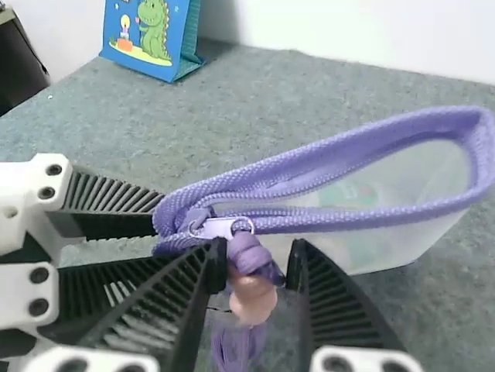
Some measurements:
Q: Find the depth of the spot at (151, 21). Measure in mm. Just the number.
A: 564
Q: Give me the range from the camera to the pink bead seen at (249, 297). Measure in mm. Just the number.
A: 121
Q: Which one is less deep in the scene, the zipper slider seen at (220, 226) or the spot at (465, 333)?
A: zipper slider seen at (220, 226)
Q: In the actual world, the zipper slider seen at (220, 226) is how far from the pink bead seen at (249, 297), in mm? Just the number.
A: 29
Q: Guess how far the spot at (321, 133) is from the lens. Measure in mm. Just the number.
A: 429
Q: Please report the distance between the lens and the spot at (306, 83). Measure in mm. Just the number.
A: 508
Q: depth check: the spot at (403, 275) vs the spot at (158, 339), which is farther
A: spot at (403, 275)
